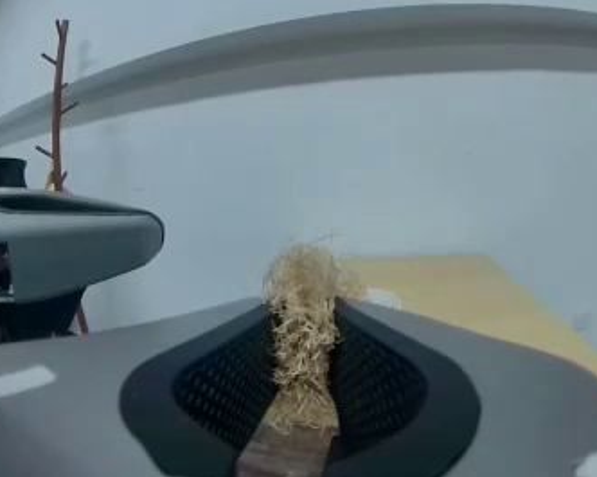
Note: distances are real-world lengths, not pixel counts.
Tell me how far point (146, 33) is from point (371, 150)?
900 mm

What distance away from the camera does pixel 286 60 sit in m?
0.764

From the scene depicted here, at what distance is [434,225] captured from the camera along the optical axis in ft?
2.661

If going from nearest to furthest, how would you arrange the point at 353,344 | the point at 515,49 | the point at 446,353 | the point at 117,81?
1. the point at 446,353
2. the point at 353,344
3. the point at 515,49
4. the point at 117,81

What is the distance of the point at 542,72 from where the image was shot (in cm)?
57.5

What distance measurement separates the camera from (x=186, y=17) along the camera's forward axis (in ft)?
2.159

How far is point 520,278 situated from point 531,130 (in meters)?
0.495

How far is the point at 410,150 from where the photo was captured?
761 mm

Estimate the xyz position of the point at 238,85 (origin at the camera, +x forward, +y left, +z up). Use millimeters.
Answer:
(828, 218, 523)

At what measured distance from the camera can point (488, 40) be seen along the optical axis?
59.0 centimetres

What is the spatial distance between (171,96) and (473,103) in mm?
1091

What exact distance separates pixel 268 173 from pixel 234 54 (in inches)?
17.78

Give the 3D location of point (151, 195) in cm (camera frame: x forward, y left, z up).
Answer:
(104.1, 60.8, 15.5)

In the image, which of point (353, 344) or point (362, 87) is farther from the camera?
point (362, 87)

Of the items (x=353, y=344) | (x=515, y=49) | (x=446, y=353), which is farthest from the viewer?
(x=515, y=49)

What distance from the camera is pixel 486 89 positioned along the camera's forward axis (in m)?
0.645

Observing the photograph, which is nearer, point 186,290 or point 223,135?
point 223,135

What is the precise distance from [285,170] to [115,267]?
804 millimetres

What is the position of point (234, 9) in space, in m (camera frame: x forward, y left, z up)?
(0.619, 0.206, 0.678)

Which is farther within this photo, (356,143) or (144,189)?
(144,189)

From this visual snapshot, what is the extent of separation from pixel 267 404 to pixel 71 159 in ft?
5.295

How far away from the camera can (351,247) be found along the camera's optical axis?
896 millimetres

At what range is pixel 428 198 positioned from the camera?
2.597 feet
